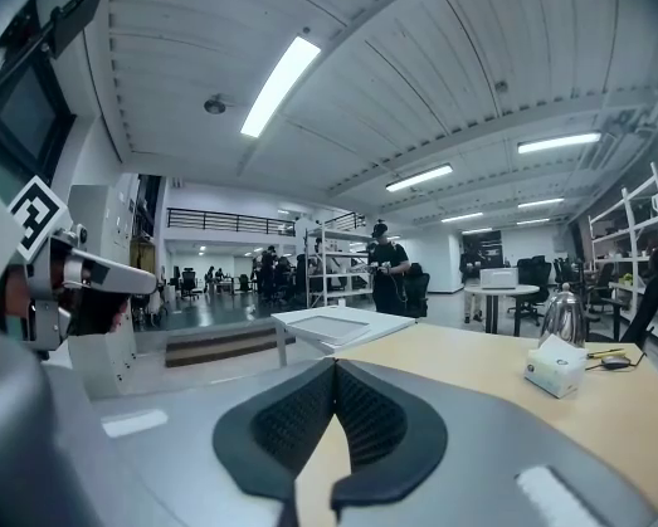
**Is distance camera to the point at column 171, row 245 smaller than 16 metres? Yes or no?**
yes

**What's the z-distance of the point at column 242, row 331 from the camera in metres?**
2.68 metres

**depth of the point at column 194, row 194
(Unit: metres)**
6.39 metres

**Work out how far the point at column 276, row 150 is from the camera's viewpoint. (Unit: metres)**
2.51 metres

